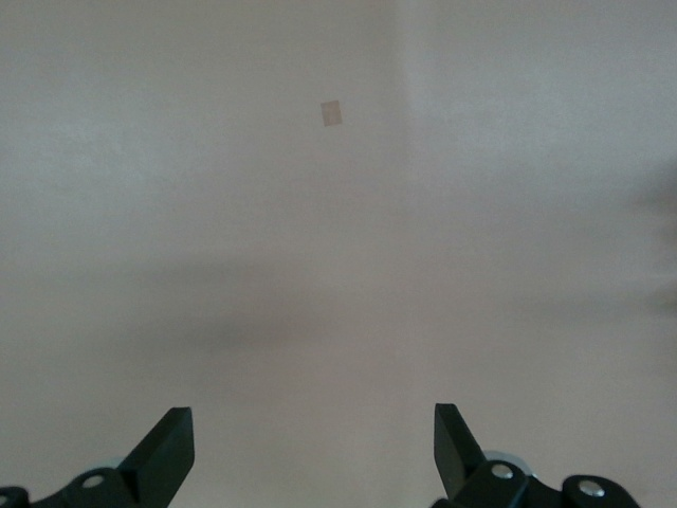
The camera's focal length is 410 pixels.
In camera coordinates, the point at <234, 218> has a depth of 55.6 cm.
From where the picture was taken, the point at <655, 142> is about 51.6 cm away.
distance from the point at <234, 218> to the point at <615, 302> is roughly 53.2 cm
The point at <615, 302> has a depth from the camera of 55.5 cm.
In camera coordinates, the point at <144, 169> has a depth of 54.9 cm.
